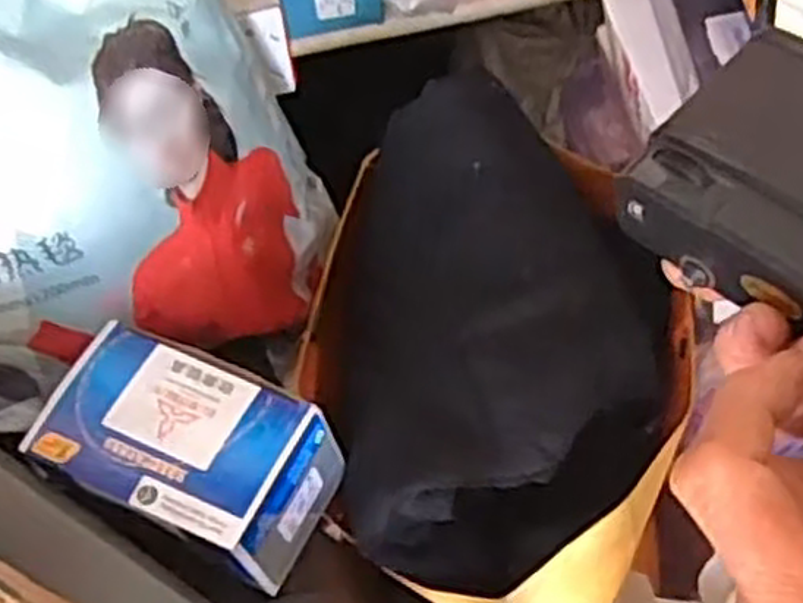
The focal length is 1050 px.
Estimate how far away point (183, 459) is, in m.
0.56
